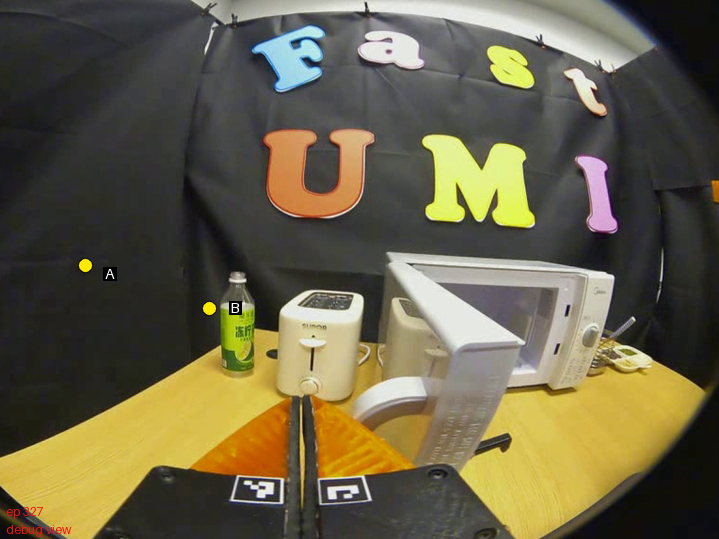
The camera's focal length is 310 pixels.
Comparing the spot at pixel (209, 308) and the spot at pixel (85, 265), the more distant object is the spot at pixel (209, 308).
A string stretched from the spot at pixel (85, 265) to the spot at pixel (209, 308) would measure 15.7 inches.
